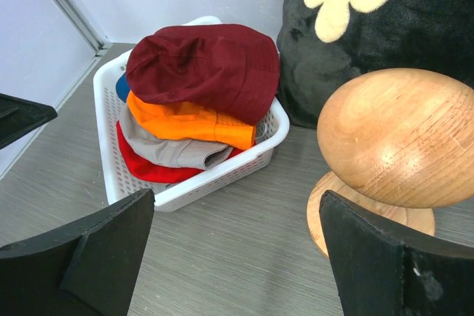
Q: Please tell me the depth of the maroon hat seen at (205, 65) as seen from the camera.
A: 16.4 inches
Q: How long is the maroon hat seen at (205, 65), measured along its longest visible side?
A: 8.8 inches
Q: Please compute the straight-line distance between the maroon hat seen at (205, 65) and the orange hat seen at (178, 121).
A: 3.6 inches
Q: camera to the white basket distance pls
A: 14.1 inches
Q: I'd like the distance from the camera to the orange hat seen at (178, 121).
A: 16.4 inches
